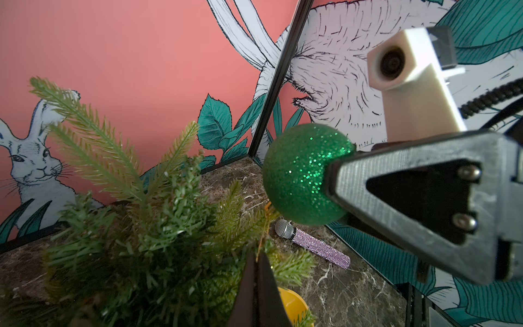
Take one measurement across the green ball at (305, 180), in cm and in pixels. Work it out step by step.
Actual span: about 4.8 cm
Opposite edges: (300, 223), (314, 123)
Apparent span = sqrt((314 - 300)^2 + (223 - 123)^2) = 101 px
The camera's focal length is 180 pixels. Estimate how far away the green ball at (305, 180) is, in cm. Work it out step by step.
Depth = focal length * actual span / apparent span = 180 * 4.8 / 101 = 8.6 cm
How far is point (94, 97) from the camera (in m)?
0.352
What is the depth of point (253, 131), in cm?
82.4
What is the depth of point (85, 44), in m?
0.306
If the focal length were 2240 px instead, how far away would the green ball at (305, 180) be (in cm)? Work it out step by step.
Depth = focal length * actual span / apparent span = 2240 * 4.8 / 101 = 106.5 cm
